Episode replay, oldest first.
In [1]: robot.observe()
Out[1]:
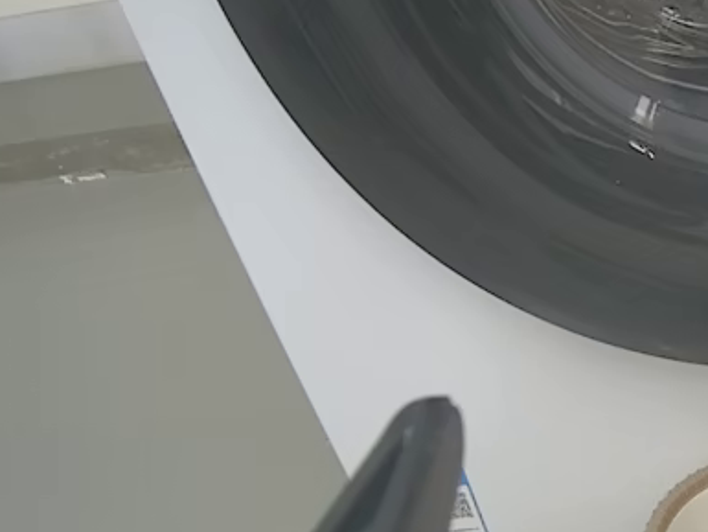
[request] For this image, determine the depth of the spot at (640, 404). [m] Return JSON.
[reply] {"result_m": 0.490}
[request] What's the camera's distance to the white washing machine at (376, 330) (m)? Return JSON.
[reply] {"result_m": 0.494}
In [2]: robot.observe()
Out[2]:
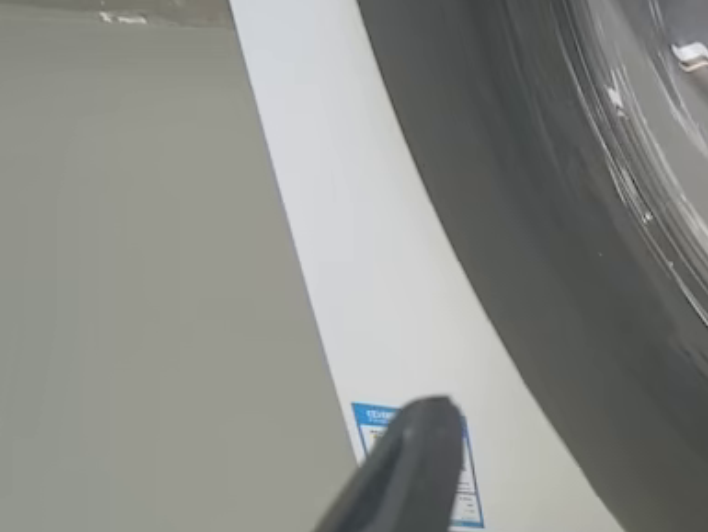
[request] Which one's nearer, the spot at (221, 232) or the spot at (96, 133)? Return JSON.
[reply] {"result": "spot at (221, 232)"}
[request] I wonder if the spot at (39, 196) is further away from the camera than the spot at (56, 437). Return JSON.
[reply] {"result": true}
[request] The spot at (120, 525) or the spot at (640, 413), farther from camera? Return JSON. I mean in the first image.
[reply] {"result": "spot at (120, 525)"}
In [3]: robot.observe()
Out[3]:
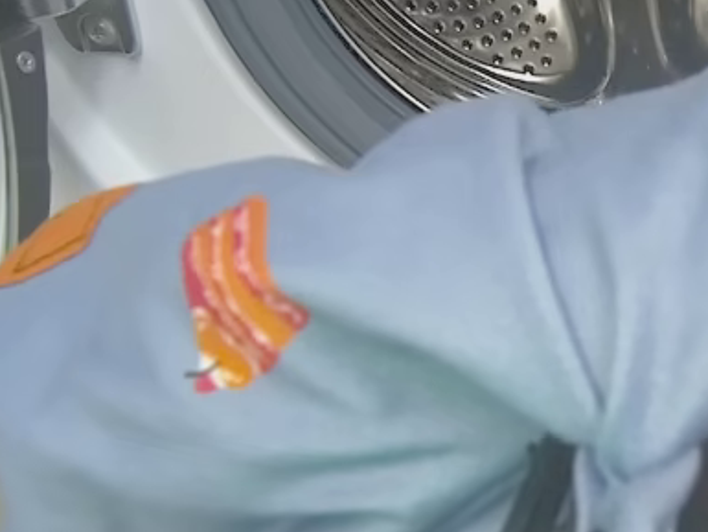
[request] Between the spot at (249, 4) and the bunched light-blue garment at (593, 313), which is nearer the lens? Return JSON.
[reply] {"result": "bunched light-blue garment at (593, 313)"}
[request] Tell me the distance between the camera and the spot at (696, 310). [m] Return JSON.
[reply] {"result_m": 0.086}
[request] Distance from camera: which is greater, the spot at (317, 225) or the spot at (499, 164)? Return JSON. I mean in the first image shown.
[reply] {"result": "spot at (317, 225)"}
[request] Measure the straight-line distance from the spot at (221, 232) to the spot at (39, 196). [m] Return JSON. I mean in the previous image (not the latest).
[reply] {"result_m": 0.190}
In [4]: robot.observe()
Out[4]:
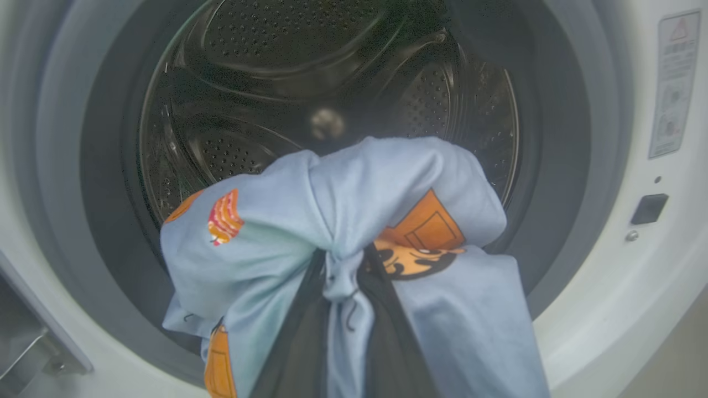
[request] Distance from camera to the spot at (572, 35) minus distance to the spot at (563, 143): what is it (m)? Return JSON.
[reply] {"result_m": -0.037}
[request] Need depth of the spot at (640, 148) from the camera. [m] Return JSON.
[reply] {"result_m": 0.146}
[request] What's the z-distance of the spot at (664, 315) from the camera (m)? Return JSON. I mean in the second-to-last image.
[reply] {"result_m": 0.087}
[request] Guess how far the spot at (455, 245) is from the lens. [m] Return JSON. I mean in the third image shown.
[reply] {"result_m": 0.099}
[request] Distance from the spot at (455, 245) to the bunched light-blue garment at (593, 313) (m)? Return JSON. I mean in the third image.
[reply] {"result_m": 0.017}
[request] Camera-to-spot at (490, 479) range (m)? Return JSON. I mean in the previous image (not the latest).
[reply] {"result_m": 0.092}
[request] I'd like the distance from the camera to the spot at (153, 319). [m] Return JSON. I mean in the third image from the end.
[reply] {"result_m": 0.802}
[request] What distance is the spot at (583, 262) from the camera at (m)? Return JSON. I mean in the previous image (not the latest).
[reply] {"result_m": 0.093}
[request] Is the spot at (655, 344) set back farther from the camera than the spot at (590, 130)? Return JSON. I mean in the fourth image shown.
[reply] {"result": true}
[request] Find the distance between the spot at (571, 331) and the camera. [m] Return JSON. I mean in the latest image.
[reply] {"result_m": 0.212}
